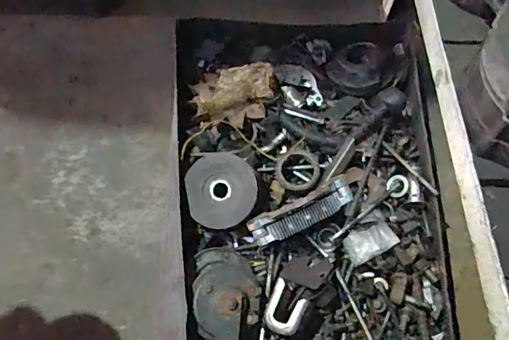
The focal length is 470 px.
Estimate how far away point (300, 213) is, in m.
0.48
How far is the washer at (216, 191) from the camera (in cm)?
50.6
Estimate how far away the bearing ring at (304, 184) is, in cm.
53.3
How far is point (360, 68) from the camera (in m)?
0.59
